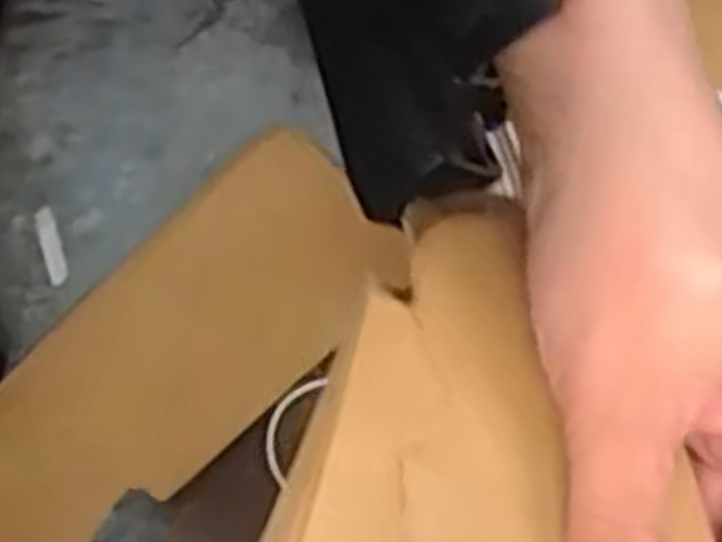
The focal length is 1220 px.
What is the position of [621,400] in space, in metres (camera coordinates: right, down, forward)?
(0.049, 0.024, 0.229)

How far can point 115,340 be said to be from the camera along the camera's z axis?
16.66 inches

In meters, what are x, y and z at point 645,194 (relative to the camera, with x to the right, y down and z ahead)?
(0.054, -0.015, 0.230)

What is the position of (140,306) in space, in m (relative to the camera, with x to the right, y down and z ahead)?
(-0.077, 0.012, 0.427)

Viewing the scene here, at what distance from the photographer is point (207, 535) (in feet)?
1.32

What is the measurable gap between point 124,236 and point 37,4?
0.359 ft

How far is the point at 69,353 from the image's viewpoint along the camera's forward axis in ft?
1.39

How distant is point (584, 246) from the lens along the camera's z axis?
0.23 m

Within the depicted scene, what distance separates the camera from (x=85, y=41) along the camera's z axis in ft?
1.57

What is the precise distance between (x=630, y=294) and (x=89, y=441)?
0.766 ft

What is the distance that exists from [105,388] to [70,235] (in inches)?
2.46

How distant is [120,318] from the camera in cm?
42.7

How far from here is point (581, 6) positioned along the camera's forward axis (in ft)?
0.78

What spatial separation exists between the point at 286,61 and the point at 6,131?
0.356 feet

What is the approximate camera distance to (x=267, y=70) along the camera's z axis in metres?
0.46

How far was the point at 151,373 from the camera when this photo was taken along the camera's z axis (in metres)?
0.41

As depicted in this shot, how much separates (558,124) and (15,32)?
30.4 centimetres

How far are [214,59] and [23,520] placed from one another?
18.4 centimetres
